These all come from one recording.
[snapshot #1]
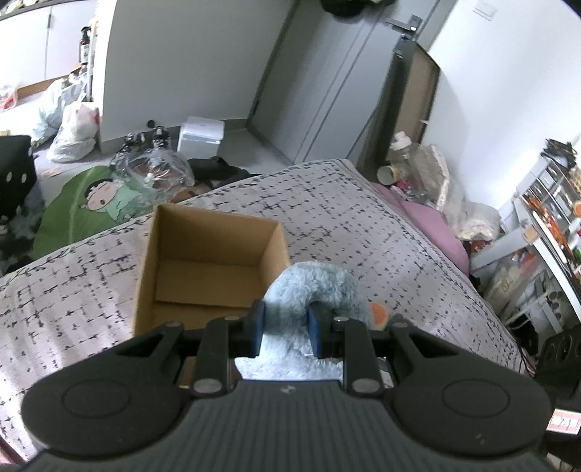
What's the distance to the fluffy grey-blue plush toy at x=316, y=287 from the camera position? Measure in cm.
14.4 cm.
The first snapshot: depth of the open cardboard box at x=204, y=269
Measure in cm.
34.5 cm.
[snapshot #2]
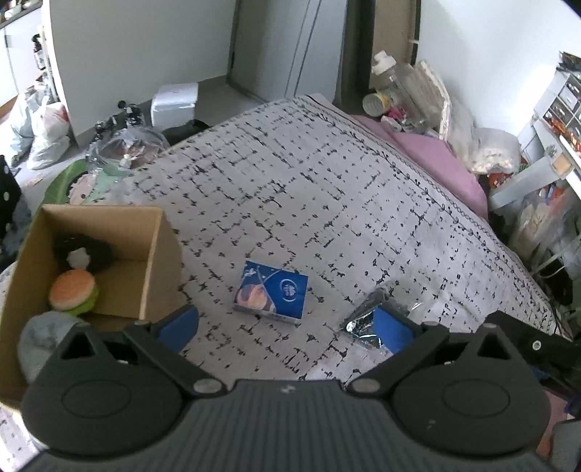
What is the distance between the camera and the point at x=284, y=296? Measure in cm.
26.9 cm.
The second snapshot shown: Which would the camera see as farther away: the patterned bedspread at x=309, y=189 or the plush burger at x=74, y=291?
The patterned bedspread.
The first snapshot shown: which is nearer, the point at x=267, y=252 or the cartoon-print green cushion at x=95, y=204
The point at x=267, y=252.
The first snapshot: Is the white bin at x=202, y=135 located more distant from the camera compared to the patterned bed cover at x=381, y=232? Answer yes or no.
Yes.
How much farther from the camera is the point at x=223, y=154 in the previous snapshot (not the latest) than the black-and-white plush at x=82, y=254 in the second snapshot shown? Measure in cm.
110.2 cm.
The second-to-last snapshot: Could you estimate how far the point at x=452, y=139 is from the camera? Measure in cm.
85.5 cm.
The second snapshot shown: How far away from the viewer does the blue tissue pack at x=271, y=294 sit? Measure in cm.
26.7 cm.
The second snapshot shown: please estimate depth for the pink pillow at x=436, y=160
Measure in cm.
49.1 cm.
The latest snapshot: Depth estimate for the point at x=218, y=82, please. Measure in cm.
130.2 cm.
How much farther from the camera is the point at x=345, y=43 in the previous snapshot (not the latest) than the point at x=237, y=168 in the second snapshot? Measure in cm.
60.4 cm.
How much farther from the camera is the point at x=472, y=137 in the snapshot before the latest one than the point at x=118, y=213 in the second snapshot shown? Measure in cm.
58.1 cm.
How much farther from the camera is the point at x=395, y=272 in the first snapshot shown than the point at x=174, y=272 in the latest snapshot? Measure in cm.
23.8 cm.
